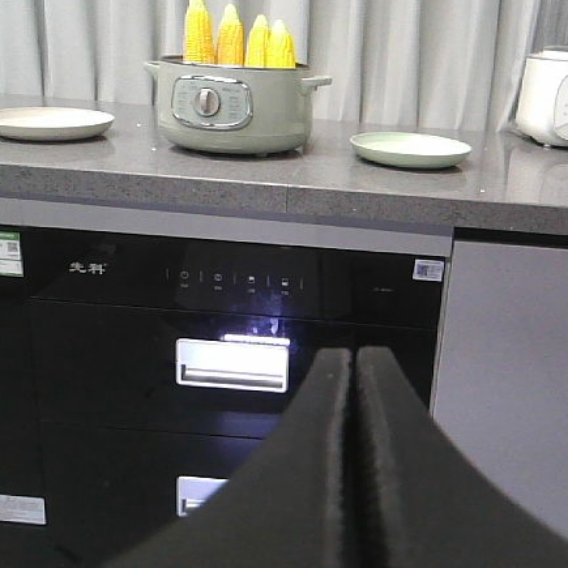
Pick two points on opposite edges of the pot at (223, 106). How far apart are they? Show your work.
True size ~ 23.7 cm
Opposite edges: (157, 102), (311, 112)
Size in the image = sqrt((311 - 157)**2 + (112 - 102)**2) = 154 px
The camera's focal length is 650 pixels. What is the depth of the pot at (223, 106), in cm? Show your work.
Depth = focal length * true size / size in the image = 650 * 23.7 / 154 = 100.0 cm
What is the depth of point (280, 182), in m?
0.879
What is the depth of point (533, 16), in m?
1.374
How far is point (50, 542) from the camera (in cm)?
109.1
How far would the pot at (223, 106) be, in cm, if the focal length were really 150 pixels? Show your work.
Depth = focal length * true size / size in the image = 150 * 23.7 / 154 = 23.1 cm
